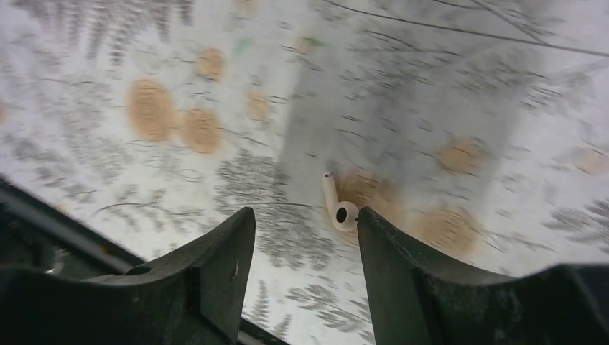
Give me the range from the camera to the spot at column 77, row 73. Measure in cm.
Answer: 21.4 cm
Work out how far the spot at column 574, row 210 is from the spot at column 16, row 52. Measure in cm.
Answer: 36.3 cm
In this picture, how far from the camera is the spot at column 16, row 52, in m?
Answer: 0.232 m
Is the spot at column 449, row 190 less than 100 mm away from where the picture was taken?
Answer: No
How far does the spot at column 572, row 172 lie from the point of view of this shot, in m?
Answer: 0.126 m
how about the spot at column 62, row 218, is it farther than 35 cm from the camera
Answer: No
